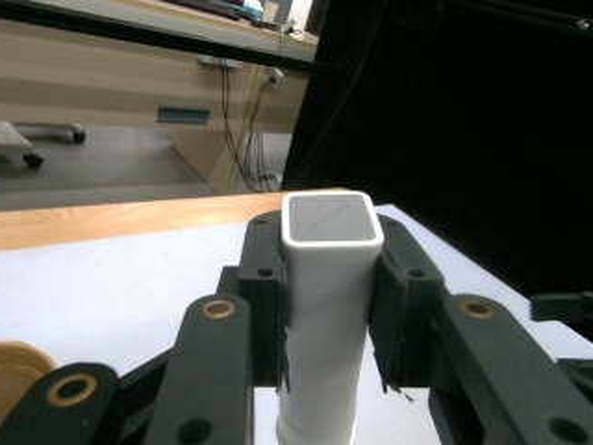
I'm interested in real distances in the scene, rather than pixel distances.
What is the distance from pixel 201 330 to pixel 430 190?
147.6 cm

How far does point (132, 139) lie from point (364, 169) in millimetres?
1213

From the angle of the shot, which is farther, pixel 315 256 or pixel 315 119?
pixel 315 119

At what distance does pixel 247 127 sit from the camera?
5.639 feet

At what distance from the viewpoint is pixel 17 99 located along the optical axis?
1.168 m

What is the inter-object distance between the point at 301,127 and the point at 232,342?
60.44 inches

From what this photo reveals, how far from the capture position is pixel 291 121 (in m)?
1.855

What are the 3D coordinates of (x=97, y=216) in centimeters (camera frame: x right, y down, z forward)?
(-23.1, -0.8, 45.7)

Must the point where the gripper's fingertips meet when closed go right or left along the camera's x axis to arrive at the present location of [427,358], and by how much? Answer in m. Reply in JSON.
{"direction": "right", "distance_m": 0.021}

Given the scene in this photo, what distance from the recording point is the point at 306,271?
0.090 meters

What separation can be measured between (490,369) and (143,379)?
0.176 feet

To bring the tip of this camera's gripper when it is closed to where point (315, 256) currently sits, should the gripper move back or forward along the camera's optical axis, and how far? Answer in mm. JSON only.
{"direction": "back", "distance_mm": 25}

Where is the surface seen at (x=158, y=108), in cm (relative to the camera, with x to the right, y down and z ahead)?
(-50.6, -41.8, 145.1)

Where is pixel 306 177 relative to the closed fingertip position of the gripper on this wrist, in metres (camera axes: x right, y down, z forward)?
(0.035, -0.192, 1.529)

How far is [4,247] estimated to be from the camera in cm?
37.0

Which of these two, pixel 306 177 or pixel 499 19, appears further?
pixel 306 177

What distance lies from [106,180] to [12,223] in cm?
134.1

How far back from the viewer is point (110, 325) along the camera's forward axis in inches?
12.26

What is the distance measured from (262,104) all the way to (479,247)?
1.013 meters

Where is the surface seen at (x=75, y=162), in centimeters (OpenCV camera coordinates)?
(-95.5, -26.0, 169.0)

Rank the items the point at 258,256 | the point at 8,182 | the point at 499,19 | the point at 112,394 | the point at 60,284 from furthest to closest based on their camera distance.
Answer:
the point at 8,182 > the point at 499,19 > the point at 60,284 > the point at 258,256 > the point at 112,394

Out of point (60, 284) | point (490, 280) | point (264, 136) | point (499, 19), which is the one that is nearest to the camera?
point (60, 284)

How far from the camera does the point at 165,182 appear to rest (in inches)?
70.30

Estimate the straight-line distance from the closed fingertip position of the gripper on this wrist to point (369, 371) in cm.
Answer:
28.1

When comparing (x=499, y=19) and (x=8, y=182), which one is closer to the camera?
(x=499, y=19)

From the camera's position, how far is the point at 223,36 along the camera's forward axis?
1.417 meters

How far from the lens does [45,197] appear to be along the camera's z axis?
1.414m
